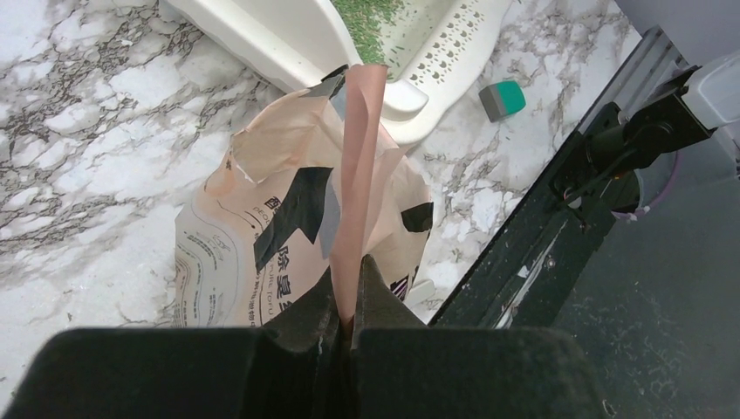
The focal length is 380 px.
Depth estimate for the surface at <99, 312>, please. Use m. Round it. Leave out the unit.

0.30

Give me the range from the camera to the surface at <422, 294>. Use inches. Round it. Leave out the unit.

16

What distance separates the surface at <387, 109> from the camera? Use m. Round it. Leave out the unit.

0.32

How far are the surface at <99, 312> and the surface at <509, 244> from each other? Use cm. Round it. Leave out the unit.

42

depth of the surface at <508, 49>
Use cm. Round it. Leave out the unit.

52

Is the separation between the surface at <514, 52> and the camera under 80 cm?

yep

